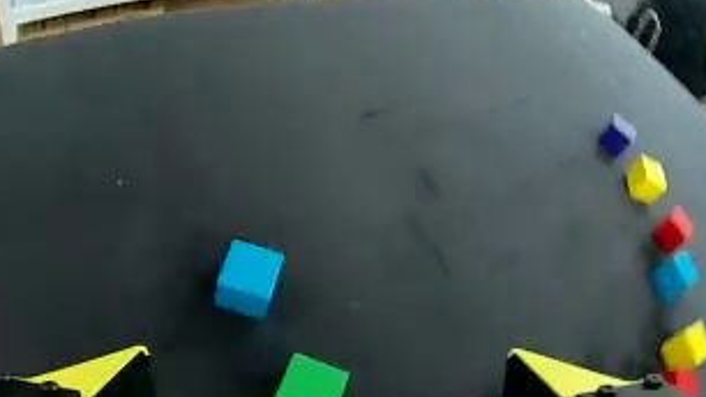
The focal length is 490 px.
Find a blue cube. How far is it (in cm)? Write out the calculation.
Position in the image: (250, 266)
Opposite edges: (237, 312), (259, 247)
Span in pixels = sqrt((259 - 237)^2 + (312 - 247)^2) = 69 px
Real span: about 3.9 cm
Distance from the camera = focal length * real span / span in pixels = 490 * 3.9 / 69 = 27.7 cm
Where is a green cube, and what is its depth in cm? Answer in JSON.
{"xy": [312, 388], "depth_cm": 22.3}
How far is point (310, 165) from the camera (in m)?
0.36
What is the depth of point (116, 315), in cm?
25.0
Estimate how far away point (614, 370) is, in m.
0.30
